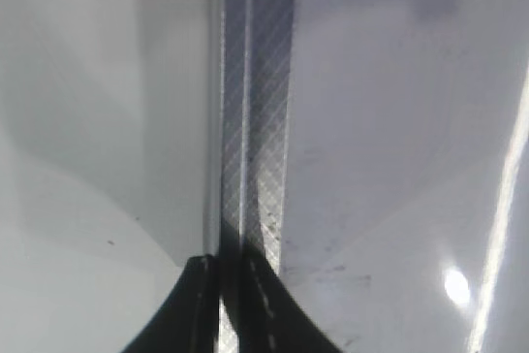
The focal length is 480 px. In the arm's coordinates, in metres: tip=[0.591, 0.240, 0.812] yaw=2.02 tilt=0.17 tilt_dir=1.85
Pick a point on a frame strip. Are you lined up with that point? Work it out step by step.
Frame strip: at (249, 95)
Going straight down, the gripper lands at: (222, 278)
Gap right in the image ≈ 0.006 m
Gap up in the image ≈ 0.050 m
Image right, in the arm's axes = (cos(yaw), sin(yaw)) = (cos(2.02), sin(2.02)) = (-0.434, 0.901)
Image up, in the arm's axes = (-sin(yaw), cos(yaw)) = (-0.901, -0.434)
Move = gap right · image right + gap up · image up = 0.006 · (-0.434, 0.901) + 0.050 · (-0.901, -0.434) = (-0.048, -0.016) m
New position = tip + move = (0.591, 0.240) + (-0.048, -0.016) = (0.543, 0.224) m
Length of the move = √((-0.048)² + (-0.016)²) = 0.051 m
Lined up (within 0.02 m)? 0.051 ≥ 0.02, so no
